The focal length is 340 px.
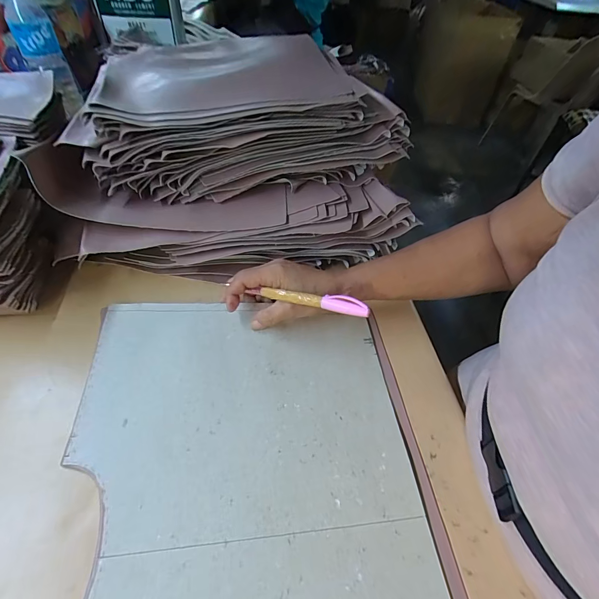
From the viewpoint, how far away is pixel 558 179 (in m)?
0.24

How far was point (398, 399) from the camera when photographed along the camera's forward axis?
33.5 centimetres

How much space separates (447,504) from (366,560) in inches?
3.18

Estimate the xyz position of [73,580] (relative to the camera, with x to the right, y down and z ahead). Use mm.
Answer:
(-150, 186, 226)

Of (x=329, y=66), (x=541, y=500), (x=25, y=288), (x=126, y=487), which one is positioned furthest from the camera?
(x=329, y=66)

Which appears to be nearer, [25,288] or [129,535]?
[129,535]

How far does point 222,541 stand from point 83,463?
127 millimetres

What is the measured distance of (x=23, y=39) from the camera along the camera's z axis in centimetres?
51.1

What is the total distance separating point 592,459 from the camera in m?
0.17

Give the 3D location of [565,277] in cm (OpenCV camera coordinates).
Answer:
(15.8, -1.3, 20.2)

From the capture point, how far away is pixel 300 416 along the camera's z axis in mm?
311

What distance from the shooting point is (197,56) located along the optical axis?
479 millimetres

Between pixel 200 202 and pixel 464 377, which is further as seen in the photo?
pixel 200 202

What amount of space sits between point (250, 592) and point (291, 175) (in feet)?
1.33

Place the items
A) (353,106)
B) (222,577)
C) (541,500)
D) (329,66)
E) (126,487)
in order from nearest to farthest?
1. (541,500)
2. (222,577)
3. (126,487)
4. (353,106)
5. (329,66)

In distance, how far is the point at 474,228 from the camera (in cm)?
34.7

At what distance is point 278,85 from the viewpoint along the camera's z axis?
0.49m

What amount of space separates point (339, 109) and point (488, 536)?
447mm

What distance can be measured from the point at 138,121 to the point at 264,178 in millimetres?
144

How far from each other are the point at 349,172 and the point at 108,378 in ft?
1.23

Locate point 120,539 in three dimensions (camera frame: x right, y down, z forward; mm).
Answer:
(-127, 169, 240)

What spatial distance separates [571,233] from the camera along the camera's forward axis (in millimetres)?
212

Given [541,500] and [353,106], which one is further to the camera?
[353,106]
